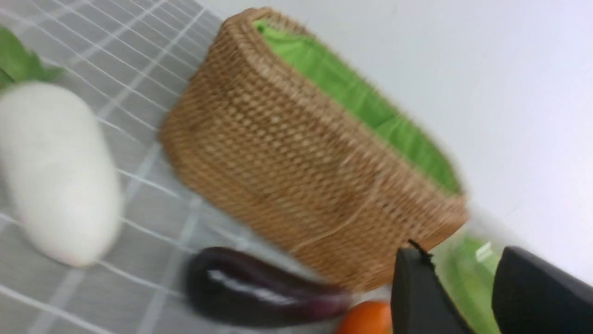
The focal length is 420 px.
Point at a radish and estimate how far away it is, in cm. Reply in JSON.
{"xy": [55, 172], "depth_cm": 22.6}
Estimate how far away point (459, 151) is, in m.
0.82
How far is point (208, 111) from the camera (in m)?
0.32
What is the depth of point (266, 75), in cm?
30.6
